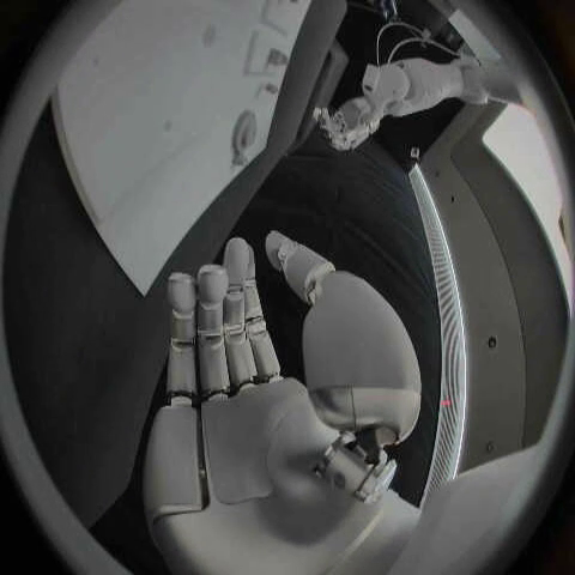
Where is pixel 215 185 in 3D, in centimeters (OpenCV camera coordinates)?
(-11.1, -13.1, 22.7)

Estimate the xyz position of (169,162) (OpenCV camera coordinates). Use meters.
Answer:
(-0.110, -0.095, 0.114)

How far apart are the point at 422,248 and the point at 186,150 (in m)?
1.818

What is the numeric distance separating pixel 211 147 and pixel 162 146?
86 millimetres

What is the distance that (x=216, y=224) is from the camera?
311 mm

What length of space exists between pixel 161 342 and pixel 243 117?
35.6 cm

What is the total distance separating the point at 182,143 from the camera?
0.386 ft

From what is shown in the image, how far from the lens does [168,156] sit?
0.356 feet

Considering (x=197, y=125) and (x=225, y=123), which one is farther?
(x=225, y=123)

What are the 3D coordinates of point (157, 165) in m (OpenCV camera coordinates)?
(-0.112, -0.086, 0.101)

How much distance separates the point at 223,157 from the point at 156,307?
0.704ft

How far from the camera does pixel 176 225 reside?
0.576ft

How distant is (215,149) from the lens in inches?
6.94

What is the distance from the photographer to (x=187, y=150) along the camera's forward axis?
0.129 m

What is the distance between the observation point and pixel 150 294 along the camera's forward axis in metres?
0.180

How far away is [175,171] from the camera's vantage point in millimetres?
129

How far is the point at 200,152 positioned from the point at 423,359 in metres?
1.333

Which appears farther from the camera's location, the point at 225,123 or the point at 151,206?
the point at 225,123

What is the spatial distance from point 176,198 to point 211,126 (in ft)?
0.267

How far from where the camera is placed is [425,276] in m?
1.124
